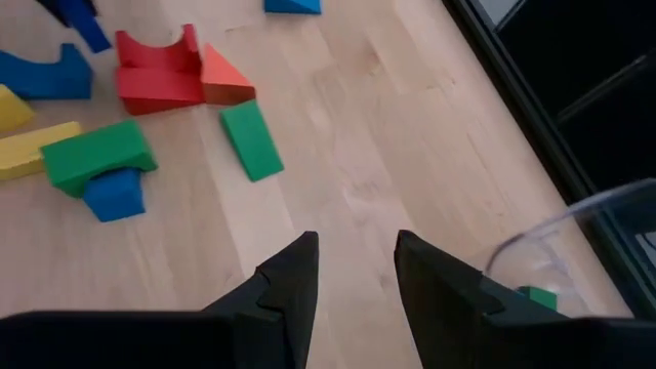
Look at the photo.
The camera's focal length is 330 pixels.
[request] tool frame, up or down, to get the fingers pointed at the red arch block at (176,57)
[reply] It's up in the gripper's frame.
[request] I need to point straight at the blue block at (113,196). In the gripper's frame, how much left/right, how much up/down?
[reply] You'd move 158 mm left and 29 mm down.
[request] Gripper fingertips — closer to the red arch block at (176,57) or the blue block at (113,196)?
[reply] The closer one is the blue block.
